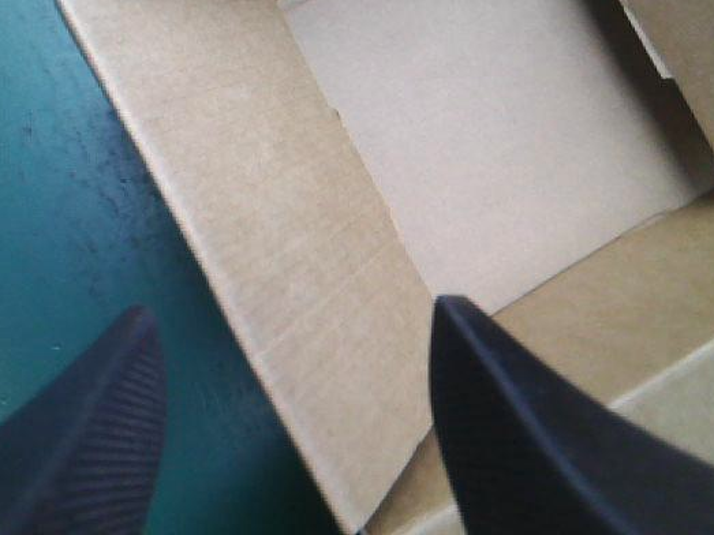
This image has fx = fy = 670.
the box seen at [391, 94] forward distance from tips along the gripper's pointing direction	20.5 cm
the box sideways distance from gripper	Right: 4.7 cm
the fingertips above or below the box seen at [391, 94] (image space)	Below
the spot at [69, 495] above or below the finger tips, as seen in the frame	Below
